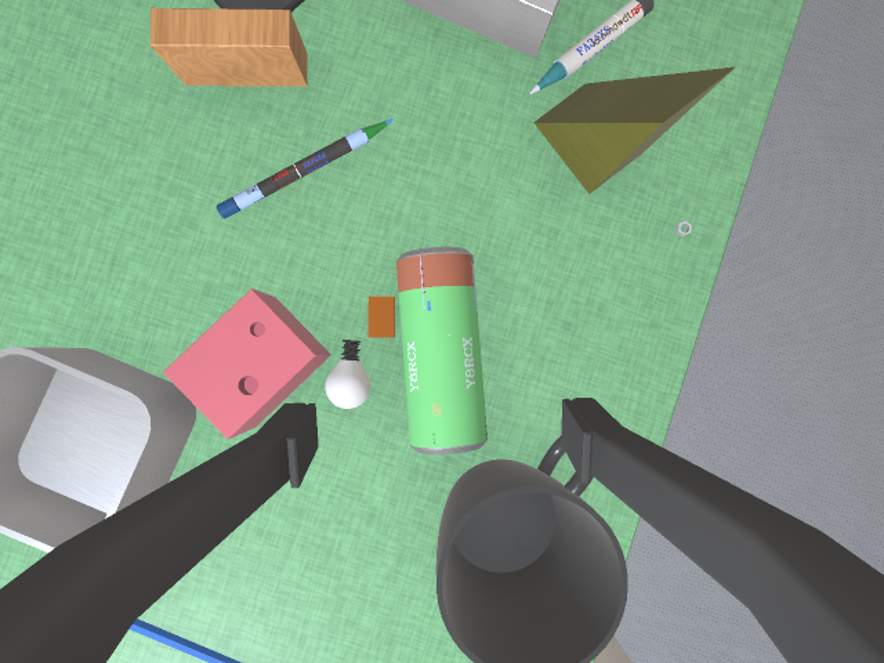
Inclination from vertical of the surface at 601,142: 0 degrees
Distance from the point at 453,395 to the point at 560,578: 14.0 centimetres
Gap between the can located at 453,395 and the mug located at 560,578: 1.3 centimetres
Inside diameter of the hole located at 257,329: 1.0 centimetres
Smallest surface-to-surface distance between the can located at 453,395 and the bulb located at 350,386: 2.6 centimetres
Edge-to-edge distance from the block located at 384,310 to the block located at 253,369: 3.0 centimetres
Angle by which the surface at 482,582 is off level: 84 degrees
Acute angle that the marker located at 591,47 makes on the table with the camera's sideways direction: 39 degrees
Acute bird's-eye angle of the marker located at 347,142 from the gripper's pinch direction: 28 degrees
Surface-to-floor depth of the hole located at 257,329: 0.8 centimetres
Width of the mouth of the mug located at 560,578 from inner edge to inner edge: 9.3 centimetres
